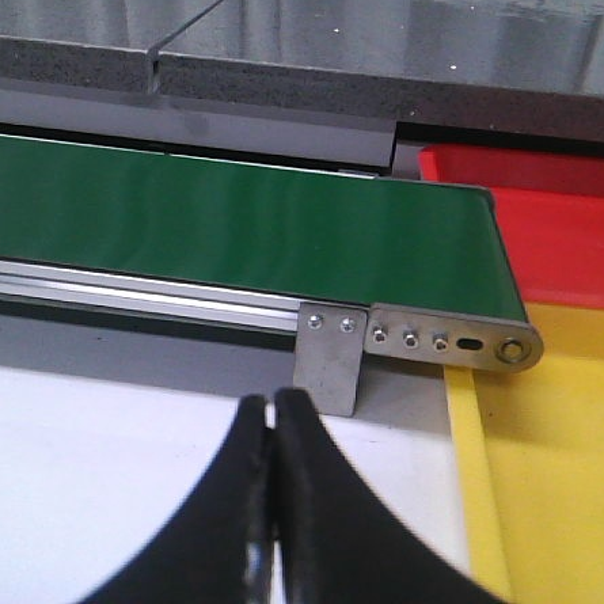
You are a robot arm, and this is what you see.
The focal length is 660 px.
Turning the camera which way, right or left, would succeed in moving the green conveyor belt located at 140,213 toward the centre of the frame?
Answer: left
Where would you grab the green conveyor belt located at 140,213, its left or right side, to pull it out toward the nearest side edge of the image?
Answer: left
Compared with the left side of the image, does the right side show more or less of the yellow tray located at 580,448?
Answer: more
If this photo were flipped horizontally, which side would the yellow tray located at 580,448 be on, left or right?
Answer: left
